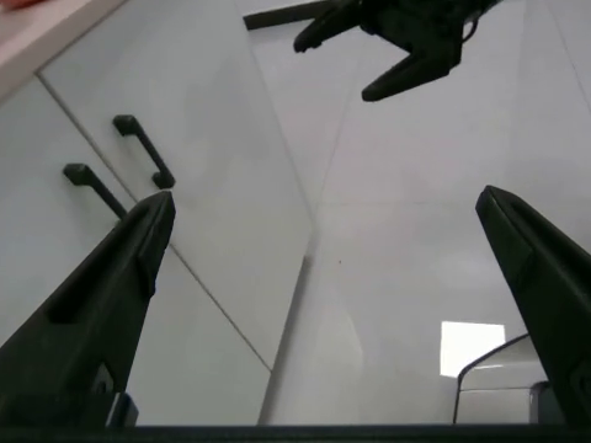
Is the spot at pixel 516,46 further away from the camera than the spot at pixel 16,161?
Yes
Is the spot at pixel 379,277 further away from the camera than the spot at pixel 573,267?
Yes
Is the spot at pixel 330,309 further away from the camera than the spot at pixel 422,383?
Yes
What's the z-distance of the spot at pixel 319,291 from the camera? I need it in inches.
Around 40.7 in
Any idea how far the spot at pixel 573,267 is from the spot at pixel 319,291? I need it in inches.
Around 37.5 in
